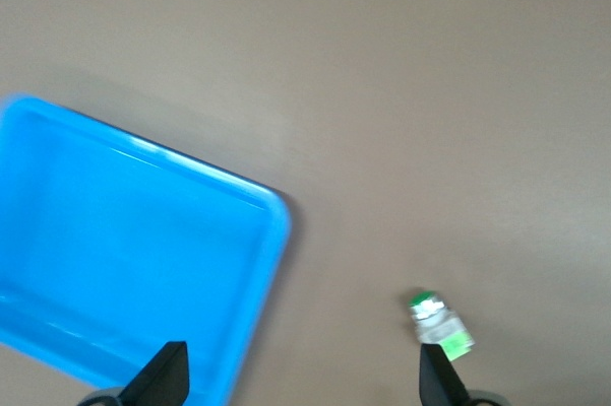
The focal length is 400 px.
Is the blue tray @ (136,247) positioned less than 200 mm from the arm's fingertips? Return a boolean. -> False
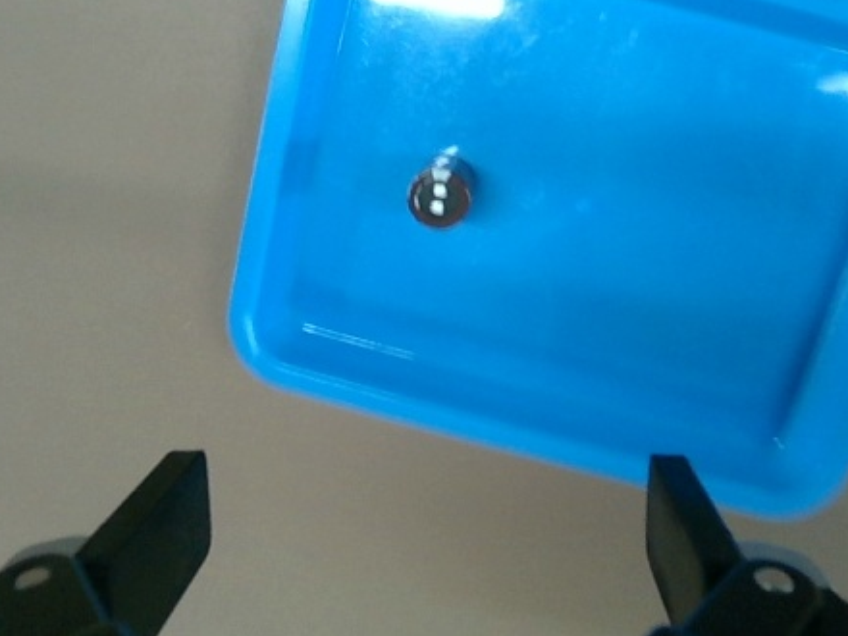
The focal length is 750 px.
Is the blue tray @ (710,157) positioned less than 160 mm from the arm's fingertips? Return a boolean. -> False
